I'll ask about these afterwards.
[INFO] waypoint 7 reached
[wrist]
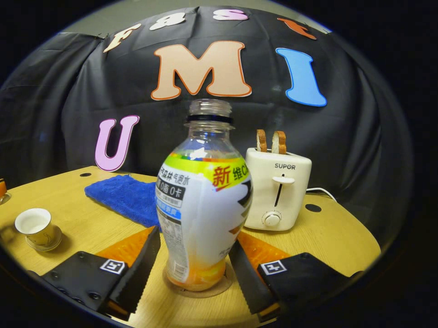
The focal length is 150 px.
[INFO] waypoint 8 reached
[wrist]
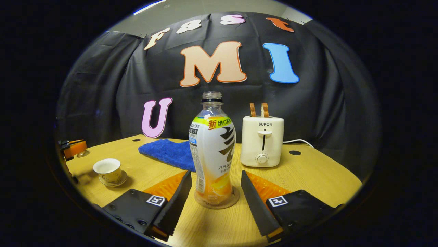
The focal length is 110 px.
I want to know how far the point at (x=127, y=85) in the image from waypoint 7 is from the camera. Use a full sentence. The depth of the point at (x=127, y=85) in the image from waypoint 7 is 56.0 centimetres.
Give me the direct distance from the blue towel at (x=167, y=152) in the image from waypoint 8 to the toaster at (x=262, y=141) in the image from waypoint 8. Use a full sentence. Taking depth into account, the blue towel at (x=167, y=152) in the image from waypoint 8 and the toaster at (x=262, y=141) in the image from waypoint 8 are 34.4 centimetres apart.
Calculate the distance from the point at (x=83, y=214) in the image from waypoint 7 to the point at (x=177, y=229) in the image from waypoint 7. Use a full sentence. Going straight from the point at (x=83, y=214) in the image from waypoint 7 to the point at (x=177, y=229) in the image from waypoint 7 covers 34.9 centimetres.
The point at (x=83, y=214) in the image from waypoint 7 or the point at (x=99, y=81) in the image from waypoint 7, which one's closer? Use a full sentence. Comparing how far the point at (x=99, y=81) in the image from waypoint 7 and the point at (x=83, y=214) in the image from waypoint 7 are from the camera, the nearer is the point at (x=83, y=214) in the image from waypoint 7.
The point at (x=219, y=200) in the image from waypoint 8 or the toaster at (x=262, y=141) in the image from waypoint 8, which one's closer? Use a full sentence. In the comparison between the toaster at (x=262, y=141) in the image from waypoint 8 and the point at (x=219, y=200) in the image from waypoint 8, the closer to the camera is the point at (x=219, y=200) in the image from waypoint 8.
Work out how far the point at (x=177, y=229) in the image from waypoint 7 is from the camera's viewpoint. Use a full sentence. Along the camera's viewing axis, the point at (x=177, y=229) in the image from waypoint 7 is 8.2 centimetres out.
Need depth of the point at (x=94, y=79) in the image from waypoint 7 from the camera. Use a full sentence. The point at (x=94, y=79) in the image from waypoint 7 sits 49.6 centimetres from the camera.
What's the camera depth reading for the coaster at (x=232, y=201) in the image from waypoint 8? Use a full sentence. Seen from the camera, the coaster at (x=232, y=201) in the image from waypoint 8 lies at a depth of 17.5 centimetres.
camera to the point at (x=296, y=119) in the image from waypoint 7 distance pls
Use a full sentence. From where the picture was taken, the point at (x=296, y=119) in the image from waypoint 7 is about 52.7 centimetres away.
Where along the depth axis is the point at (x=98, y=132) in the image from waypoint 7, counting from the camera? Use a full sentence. The distance between the lens and the point at (x=98, y=132) in the image from waypoint 7 is 62.5 centimetres.
